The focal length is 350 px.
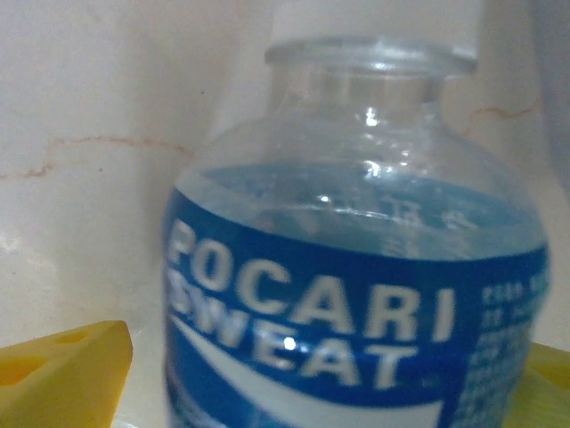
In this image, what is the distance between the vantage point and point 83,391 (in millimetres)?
75

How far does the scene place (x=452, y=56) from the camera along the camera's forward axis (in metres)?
0.09

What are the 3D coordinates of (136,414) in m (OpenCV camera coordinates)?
(-0.046, 0.063, 0.109)

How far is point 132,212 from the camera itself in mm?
88

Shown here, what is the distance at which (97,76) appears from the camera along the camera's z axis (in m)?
0.08

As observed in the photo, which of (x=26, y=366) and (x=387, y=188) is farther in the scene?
(x=387, y=188)

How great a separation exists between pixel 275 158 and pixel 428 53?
0.155ft

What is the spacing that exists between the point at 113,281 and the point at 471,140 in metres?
0.11

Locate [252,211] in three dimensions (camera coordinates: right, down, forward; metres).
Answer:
(-0.008, -0.001, 0.086)

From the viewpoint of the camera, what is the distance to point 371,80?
0.290 feet

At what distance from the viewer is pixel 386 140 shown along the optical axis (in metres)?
0.09

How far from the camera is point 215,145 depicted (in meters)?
0.09

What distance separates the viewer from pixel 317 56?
8.4cm

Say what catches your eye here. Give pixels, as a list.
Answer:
- blue Pocari Sweat label (355, 294)

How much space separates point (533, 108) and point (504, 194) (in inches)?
1.00

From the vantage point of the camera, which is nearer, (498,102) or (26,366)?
(26,366)
